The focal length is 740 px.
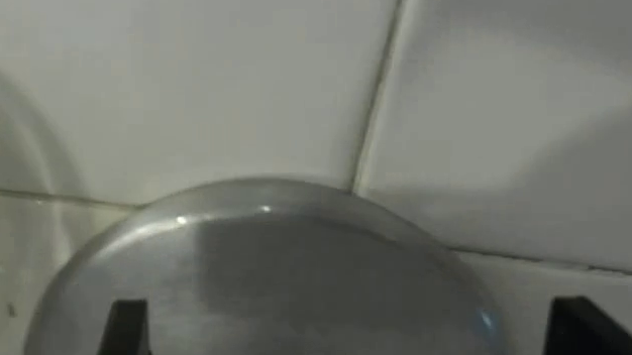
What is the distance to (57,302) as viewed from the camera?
0.209m

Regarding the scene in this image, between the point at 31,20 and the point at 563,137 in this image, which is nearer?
the point at 31,20

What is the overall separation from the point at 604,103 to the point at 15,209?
171 mm

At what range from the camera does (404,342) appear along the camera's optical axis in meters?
0.222

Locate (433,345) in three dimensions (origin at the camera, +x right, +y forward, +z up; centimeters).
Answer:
(3.4, 22.4, -5.0)

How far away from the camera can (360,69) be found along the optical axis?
8.07 inches

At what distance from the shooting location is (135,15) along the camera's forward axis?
194 millimetres

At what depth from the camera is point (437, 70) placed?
206mm

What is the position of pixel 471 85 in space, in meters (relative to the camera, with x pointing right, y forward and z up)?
(0.041, 0.209, 0.024)

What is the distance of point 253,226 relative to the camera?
0.662 feet

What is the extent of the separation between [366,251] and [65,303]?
0.089m

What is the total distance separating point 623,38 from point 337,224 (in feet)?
0.284

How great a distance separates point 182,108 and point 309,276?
0.060m

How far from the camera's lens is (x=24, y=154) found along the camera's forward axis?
20.9 centimetres

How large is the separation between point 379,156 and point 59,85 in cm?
9.3

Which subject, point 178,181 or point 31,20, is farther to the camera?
point 178,181

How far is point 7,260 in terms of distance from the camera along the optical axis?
0.225 metres

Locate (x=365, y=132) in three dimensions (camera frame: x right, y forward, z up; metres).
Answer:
(0.013, 0.213, 0.012)

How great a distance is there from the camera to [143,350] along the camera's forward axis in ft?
0.449
